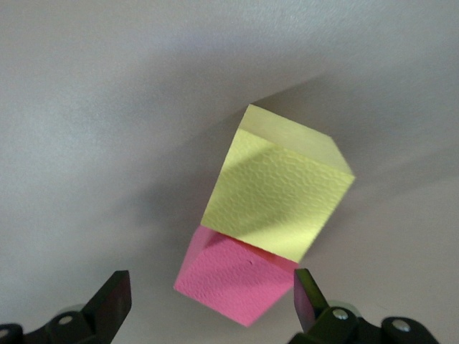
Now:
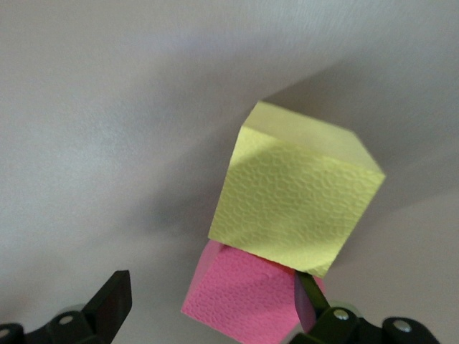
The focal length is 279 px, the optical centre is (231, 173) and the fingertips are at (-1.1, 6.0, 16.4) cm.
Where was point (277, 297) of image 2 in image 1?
[258, 280]
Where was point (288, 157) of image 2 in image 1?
[276, 157]
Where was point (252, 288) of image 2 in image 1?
[236, 271]
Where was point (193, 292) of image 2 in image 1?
[185, 273]
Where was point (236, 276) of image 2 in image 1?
[223, 262]
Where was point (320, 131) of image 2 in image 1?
[304, 135]
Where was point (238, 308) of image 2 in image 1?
[224, 287]
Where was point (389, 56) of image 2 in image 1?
[364, 73]
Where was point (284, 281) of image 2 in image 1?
[265, 267]
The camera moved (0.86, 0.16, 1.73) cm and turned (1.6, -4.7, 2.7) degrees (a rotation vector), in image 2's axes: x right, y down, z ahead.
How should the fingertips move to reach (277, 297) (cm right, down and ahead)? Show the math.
In image 1: (258, 280)
Lens distortion: small
Corrected for the turn = (258, 280) rotated by (-1.6, 4.7, -2.7) degrees = (287, 288)
Parallax in x = 287 - 277 = 10 px
Pixels from centre = 287 - 231 = 56 px
Depth = (focal length * move right - pixels from centre * move ahead) / parallax = (279 * 0.86 - 56 * 1.73) / 10 = (239.94 - 96.88) / 10 = 143.06 / 10 = 14.3 cm
Right of the camera: about 2.4 cm
Down from the camera: about 6.5 cm
Offset = (right, down, depth) - fingertips = (2.4, 6.5, 14.3) - (-1.1, 6.0, 16.4) = (3.5, 0.5, -2.1) cm
Between the fingers? maybe
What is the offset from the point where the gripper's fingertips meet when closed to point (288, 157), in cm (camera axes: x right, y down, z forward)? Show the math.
In image 1: (276, 157)
Lens distortion: small, but the parallax is too slight for a reliable depth
Estimated depth: about 11.4 cm
Right of the camera = (x - centre x) * depth / focal length = (288 - 231) * 11.4 / 279 = 2.3 cm
Down from the camera = (y - centre y) * depth / focal length = (157 - 173) * 11.4 / 279 = -0.7 cm
Offset = (right, down, depth) - fingertips = (2.3, -0.7, 11.4) - (-1.1, 6.0, 16.4) = (3.4, -6.7, -5.0) cm
Between the fingers? no
